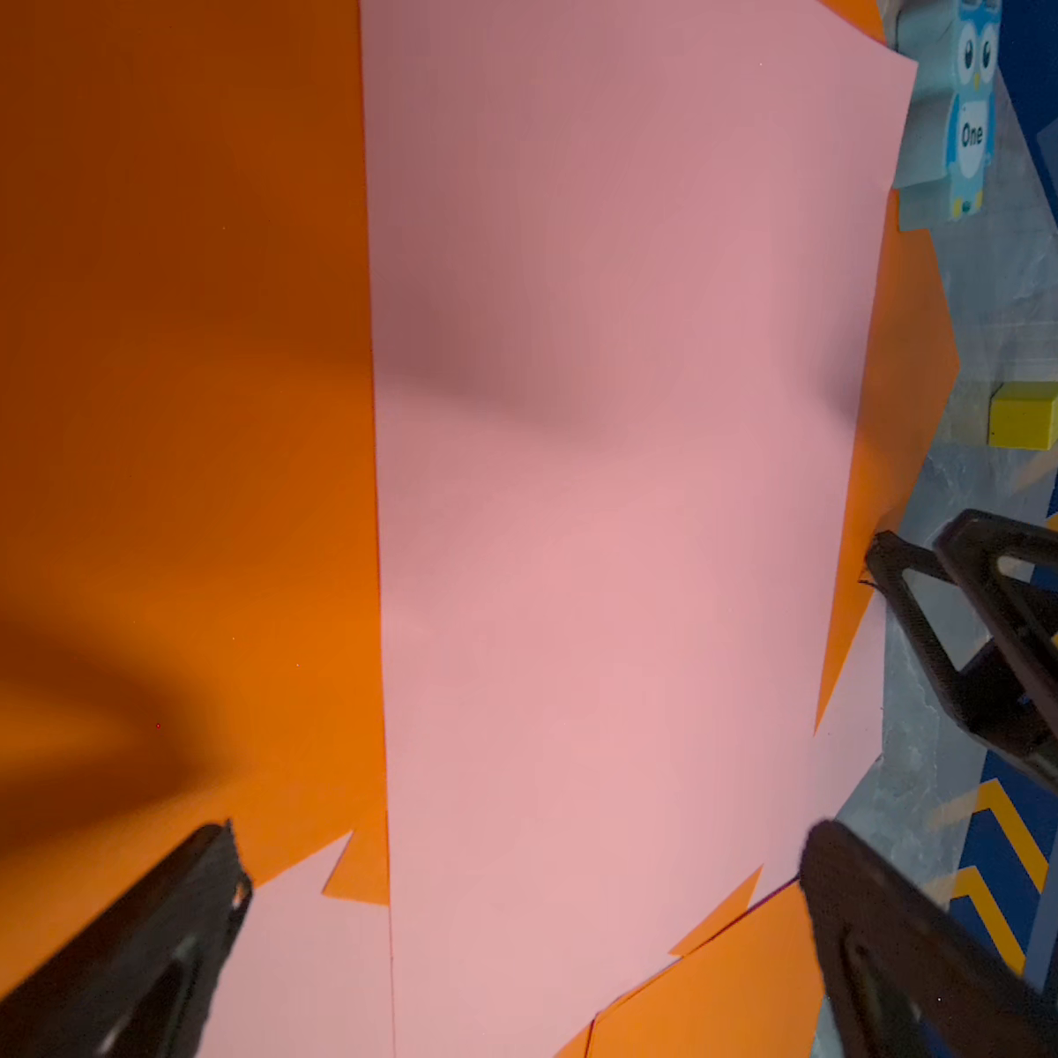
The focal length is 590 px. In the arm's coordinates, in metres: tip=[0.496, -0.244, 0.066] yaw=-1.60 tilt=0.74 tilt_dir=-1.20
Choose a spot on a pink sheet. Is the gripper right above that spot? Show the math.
Pink sheet: pixel (612, 459)
Going straight down, the gripper lands at: (393, 735)
Error right in the image ≈ 0.064 m
Error up in the image ≈ 0.051 m
Image right, in the arm's axes = (cos(yaw), sin(yaw)) = (cos(-1.60), sin(-1.60)) = (-0.029, -1.000)
Image up, in the arm's axes = (-sin(yaw), cos(yaw)) = (1.000, -0.029)
Move = error right * image right + error up * image up = 0.064 * (-0.029, -1.000) + 0.051 * (1.000, -0.029) = (0.049, -0.065) m
Target = tip + move = (0.496, -0.244) + (0.049, -0.065) = (0.545, -0.309) m
Length of the move = sqrt(0.049^2 + (-0.065)^2) = 0.081 m
Lined up (within 0.02 m)? 0.081 >= 0.02, so no
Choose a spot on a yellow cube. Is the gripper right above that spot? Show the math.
Yellow cube: pixel (1026, 414)
Going straight down, the gripper lands at: (393, 735)
Error right in the image ≈ 0.399 m
Error up in the image ≈ 0.053 m
Image right, in the arm's axes = (cos(yaw), sin(yaw)) = (cos(-1.60), sin(-1.60)) = (-0.029, -1.000)
Image up, in the arm's axes = (-sin(yaw), cos(yaw)) = (1.000, -0.029)
Move = error right * image right + error up * image up = 0.399 * (-0.029, -1.000) + 0.053 * (1.000, -0.029) = (0.041, -0.401) m
Target = tip + move = (0.496, -0.244) + (0.041, -0.401) = (0.537, -0.645) m
Length of the move = sqrt(0.041^2 + (-0.401)^2) = 0.403 m
Lined up (within 0.02 m)? 0.403 >= 0.02, so no
